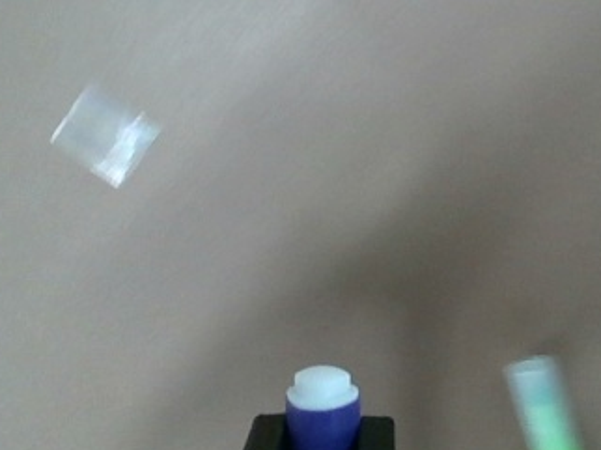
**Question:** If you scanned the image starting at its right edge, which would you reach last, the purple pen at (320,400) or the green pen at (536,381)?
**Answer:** the purple pen

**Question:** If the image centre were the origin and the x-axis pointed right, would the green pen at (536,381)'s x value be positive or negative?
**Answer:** positive

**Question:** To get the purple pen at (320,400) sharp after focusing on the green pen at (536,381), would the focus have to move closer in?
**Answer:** yes

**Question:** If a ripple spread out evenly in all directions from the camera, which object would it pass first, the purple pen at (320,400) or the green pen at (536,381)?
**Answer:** the purple pen

